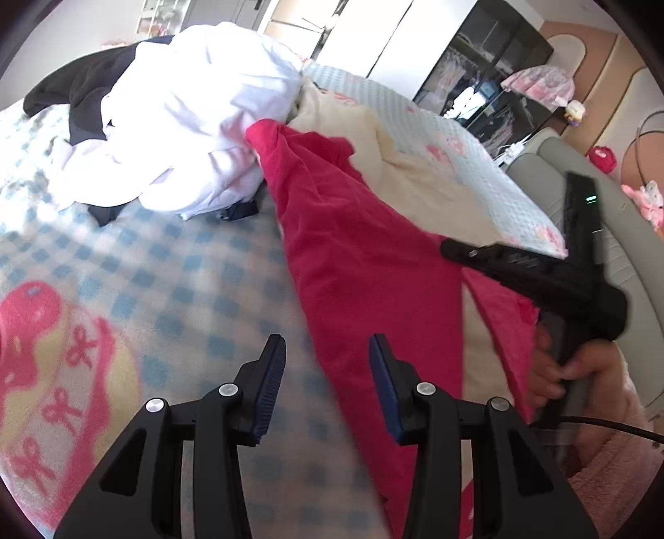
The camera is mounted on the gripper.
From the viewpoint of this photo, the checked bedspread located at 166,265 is 15.1 cm away.
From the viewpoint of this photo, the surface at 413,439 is 6.2 cm away.
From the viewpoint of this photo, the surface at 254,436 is 6.2 cm away.
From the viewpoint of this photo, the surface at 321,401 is 14.7 cm away.
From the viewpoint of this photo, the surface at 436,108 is 159.2 cm away.
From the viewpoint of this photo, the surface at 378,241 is 18.4 cm away.
